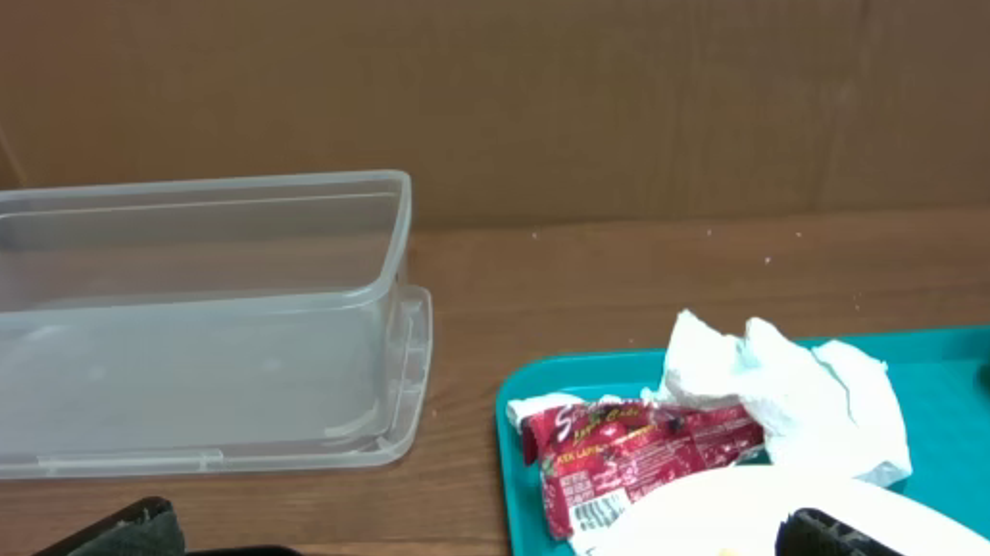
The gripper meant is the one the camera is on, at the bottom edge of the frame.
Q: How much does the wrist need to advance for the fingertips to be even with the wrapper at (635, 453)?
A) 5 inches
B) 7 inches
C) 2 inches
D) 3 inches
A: B
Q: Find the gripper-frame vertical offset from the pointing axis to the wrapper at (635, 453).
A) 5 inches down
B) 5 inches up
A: A
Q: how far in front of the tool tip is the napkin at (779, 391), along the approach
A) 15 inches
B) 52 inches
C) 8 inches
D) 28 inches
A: C
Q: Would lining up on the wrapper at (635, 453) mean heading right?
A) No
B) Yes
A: B
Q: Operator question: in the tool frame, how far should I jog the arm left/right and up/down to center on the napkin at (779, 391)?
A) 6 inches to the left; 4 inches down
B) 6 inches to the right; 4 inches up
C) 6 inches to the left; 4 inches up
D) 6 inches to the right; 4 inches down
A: D
